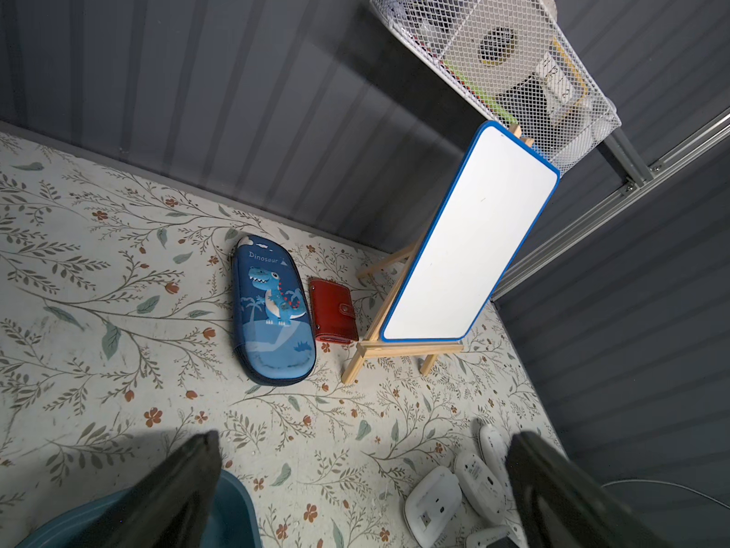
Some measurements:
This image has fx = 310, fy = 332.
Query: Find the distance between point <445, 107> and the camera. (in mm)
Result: 520 mm
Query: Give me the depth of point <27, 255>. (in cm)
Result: 32.2 cm
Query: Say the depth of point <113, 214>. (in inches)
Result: 15.8 in
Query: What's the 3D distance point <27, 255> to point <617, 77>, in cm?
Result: 96.0 cm
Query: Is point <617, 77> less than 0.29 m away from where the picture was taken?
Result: No
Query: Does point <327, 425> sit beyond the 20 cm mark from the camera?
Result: Yes
